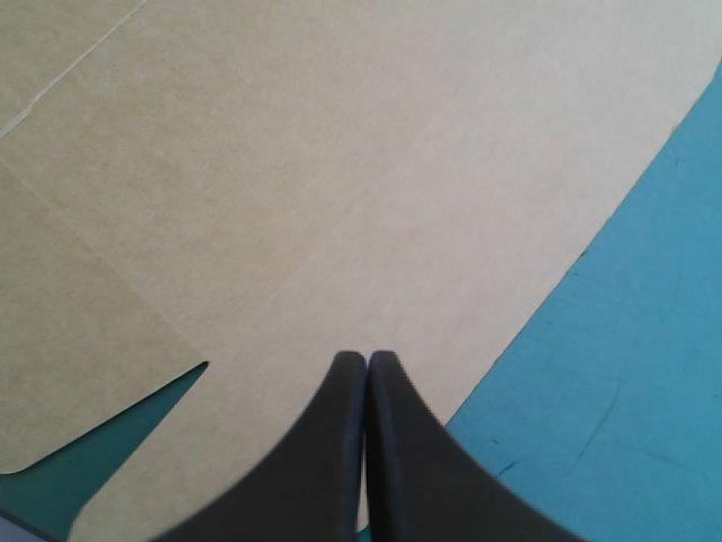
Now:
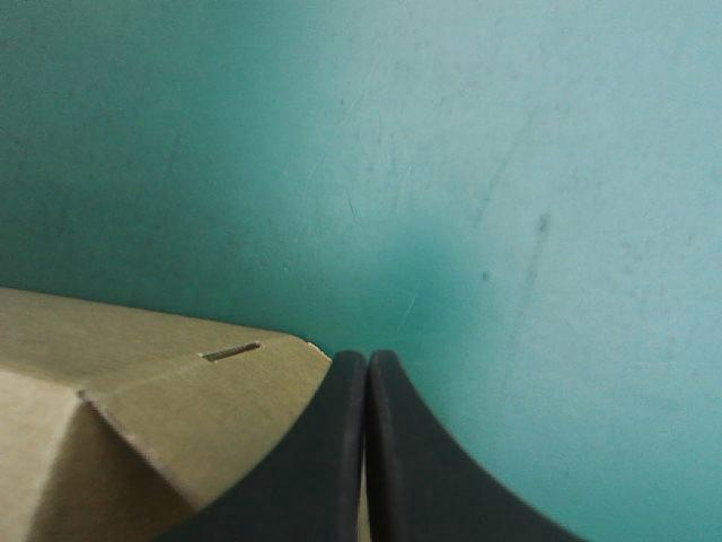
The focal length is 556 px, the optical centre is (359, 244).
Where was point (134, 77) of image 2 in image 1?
out of view
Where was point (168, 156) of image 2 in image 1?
out of view
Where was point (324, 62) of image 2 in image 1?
out of view
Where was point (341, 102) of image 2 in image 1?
out of view
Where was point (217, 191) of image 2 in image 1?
out of view
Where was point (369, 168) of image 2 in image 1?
out of view
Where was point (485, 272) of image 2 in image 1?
out of view
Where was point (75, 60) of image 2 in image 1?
out of view
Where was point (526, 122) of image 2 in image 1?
out of view
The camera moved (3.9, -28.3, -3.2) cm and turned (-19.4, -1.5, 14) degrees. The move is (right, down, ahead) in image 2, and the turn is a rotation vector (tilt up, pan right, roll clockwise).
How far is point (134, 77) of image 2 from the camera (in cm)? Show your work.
Match in image 1: out of view, so can't triangulate
Estimated depth ≈ 29.5 cm
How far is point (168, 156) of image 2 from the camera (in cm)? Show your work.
Match in image 1: out of view, so can't triangulate
Estimated depth ≈ 29.3 cm
